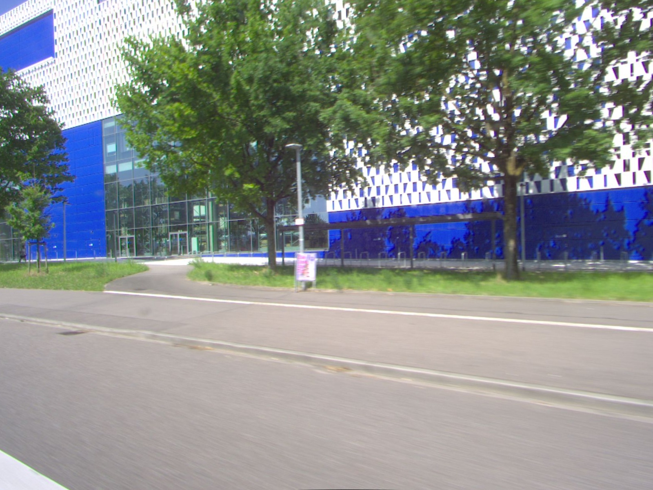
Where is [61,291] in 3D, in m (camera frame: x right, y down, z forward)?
(-9.69, 1.66, 15.14)

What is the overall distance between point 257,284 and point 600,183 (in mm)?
21493

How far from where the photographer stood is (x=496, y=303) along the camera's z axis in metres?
9.46

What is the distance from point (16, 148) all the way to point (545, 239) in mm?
38596

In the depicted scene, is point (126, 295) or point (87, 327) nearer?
point (87, 327)

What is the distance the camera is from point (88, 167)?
4872 cm

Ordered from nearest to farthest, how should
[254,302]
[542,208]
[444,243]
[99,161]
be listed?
[254,302]
[542,208]
[444,243]
[99,161]

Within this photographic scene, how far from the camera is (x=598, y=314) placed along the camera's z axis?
7737mm

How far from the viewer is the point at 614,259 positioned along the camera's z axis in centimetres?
2314

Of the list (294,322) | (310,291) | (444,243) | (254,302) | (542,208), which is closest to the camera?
(294,322)

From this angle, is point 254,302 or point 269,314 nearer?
point 269,314

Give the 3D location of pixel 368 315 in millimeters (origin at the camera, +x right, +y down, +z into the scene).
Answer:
(924, 1463, 8609)

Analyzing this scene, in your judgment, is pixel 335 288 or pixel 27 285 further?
pixel 27 285

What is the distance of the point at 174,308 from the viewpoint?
10.4m

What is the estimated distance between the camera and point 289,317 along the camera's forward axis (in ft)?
28.6

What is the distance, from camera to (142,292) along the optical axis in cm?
1420

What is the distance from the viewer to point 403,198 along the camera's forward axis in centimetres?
2952

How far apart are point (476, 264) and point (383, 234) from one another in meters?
8.02

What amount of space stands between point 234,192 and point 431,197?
48.9 ft

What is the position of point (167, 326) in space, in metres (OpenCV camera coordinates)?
(-3.18, 1.57, 8.18)

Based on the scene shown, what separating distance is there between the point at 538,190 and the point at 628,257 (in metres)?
6.31

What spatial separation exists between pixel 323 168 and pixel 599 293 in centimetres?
1110

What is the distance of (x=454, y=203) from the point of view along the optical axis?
27809mm
